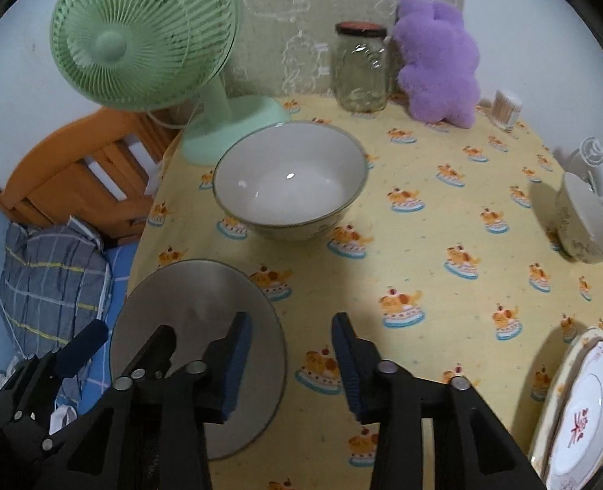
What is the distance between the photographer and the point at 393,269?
21.0cm

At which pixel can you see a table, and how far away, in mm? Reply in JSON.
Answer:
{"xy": [434, 238], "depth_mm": 220}

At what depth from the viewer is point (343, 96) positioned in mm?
328

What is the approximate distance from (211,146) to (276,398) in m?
0.31

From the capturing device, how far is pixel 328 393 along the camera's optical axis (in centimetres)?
16.4

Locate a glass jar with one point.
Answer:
[359, 67]

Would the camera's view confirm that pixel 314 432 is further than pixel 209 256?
No

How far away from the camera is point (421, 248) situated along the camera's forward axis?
0.709 feet

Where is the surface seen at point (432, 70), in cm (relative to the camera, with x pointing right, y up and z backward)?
(18.6, 24.6, -25.1)

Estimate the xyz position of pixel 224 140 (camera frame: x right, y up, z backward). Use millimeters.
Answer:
(-102, 141, -306)

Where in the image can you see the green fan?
(146,46)

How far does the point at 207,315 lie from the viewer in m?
0.14

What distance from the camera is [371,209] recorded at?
0.24m

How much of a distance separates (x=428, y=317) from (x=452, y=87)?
0.31 meters

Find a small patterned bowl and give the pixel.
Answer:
(580, 221)

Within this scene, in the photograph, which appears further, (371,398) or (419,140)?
(419,140)

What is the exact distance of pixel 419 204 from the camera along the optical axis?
24.2 centimetres

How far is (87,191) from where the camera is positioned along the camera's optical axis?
50.7cm

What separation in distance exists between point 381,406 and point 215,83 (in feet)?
1.18

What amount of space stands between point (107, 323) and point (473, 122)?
943 millimetres

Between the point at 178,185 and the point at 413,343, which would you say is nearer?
the point at 413,343
